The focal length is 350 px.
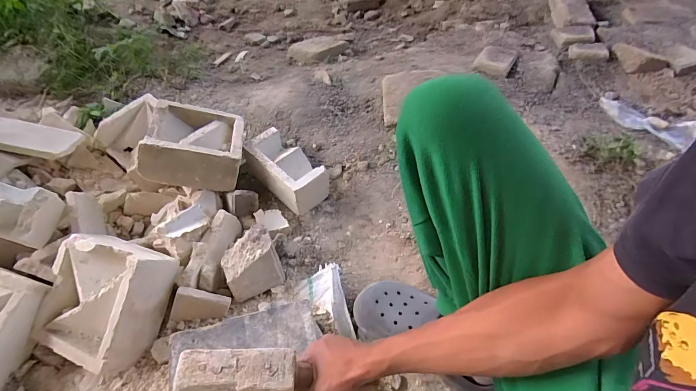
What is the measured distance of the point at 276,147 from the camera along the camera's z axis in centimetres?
91.7

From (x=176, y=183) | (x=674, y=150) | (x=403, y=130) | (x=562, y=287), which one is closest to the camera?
(x=562, y=287)

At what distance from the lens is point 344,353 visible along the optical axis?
44.3 cm

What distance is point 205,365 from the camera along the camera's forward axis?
412 mm

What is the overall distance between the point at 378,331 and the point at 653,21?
1.384 m

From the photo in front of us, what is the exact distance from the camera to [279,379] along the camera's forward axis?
0.418 m

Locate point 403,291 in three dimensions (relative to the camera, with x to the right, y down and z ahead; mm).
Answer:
(102, 177, 648)

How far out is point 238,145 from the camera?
2.595 feet

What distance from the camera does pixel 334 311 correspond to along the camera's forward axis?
664 millimetres

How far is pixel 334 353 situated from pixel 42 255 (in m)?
0.646

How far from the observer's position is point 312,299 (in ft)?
2.307

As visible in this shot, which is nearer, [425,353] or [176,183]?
[425,353]

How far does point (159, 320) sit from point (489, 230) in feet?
2.019

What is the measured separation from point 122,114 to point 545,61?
118.5cm

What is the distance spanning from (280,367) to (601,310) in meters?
0.339

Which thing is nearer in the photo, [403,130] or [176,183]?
[403,130]

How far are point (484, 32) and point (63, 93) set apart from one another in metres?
1.365

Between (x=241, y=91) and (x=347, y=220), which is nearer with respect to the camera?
(x=347, y=220)

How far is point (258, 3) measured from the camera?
1.814 meters

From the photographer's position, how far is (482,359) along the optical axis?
35.0 cm

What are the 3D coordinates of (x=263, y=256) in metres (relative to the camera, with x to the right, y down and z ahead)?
(-0.164, 0.118, 0.686)

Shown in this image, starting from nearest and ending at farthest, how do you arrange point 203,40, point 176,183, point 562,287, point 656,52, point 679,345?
point 679,345 < point 562,287 < point 176,183 < point 656,52 < point 203,40

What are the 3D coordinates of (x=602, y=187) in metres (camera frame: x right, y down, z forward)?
(0.589, -0.018, 0.816)
